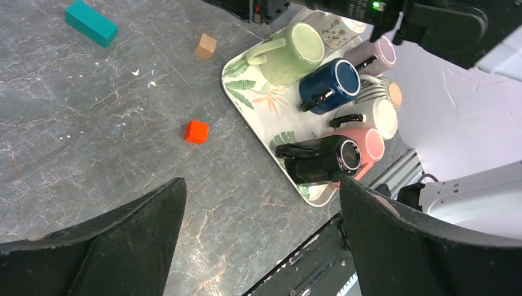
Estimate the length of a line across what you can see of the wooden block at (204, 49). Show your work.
Actual size ≈ 3.4 cm
Endpoints: (201, 56), (211, 37)
Size in pixels = √((211 − 201)² + (56 − 37)²) = 21 px
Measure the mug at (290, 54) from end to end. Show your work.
Actual size ≈ 11.6 cm
Endpoints: (261, 72), (319, 37)
Size in pixels = √((319 − 261)² + (72 − 37)²) = 68 px
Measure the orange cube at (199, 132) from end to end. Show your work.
Actual size ≈ 3.1 cm
Endpoints: (186, 129), (207, 135)
Size in pixels = √((207 − 186)² + (135 − 129)²) = 22 px
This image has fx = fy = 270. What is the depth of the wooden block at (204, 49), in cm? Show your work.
Distance from the camera = focal length × actual size / size in pixels = 270 × 3.4 / 21 = 43.7 cm
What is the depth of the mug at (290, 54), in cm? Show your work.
Distance from the camera = focal length × actual size / size in pixels = 270 × 11.6 / 68 = 46.1 cm
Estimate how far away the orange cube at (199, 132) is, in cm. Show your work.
Distance from the camera = focal length × actual size / size in pixels = 270 × 3.1 / 22 = 38.0 cm
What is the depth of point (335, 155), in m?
0.395
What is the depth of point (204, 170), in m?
0.392
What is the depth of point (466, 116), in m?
0.646
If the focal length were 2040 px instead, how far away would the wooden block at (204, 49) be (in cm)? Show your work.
Distance from the camera = focal length × actual size / size in pixels = 2040 × 3.4 / 21 = 330.3 cm
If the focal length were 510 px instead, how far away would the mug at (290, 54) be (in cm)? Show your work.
Distance from the camera = focal length × actual size / size in pixels = 510 × 11.6 / 68 = 87.0 cm
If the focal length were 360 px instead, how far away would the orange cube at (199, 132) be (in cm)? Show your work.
Distance from the camera = focal length × actual size / size in pixels = 360 × 3.1 / 22 = 50.7 cm
